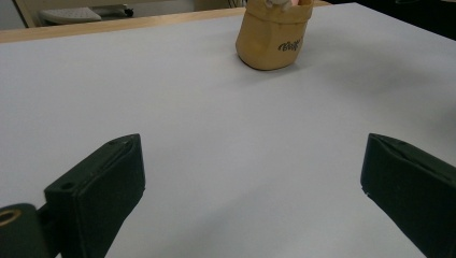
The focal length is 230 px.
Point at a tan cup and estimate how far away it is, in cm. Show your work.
Position in the image: (272, 27)
Edges: (242, 22), (302, 40)
Size in the image = √((302 - 242)² + (40 - 22)²) = 63 px
True size ≈ 7.7 cm
Distance from the camera = focal length · true size / size in the image = 230 · 7.7 / 63 = 28.1 cm
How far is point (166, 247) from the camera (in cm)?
13.5
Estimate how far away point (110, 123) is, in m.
0.202
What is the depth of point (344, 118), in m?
0.242
